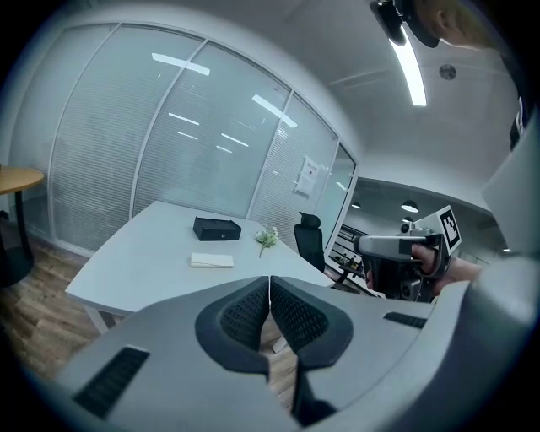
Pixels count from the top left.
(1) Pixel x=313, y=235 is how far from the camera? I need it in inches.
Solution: 56.1
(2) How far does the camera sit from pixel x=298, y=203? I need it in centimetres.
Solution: 178.9
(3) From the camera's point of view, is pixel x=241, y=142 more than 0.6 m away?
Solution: Yes
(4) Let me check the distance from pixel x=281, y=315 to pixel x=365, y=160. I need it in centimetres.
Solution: 353.1
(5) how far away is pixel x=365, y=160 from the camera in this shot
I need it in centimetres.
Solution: 246.8
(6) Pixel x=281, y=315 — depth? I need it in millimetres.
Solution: 86
